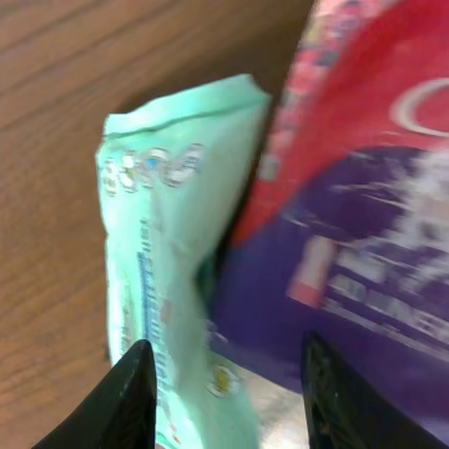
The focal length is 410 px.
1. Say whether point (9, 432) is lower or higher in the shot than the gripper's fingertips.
In the shot, point (9, 432) appears lower than the gripper's fingertips.
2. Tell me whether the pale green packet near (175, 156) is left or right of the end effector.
The answer is left.
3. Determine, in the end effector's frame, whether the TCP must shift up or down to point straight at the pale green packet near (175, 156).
Move the gripper up.
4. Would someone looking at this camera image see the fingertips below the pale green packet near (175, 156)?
Yes.
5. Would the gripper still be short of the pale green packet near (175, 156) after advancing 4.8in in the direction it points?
no
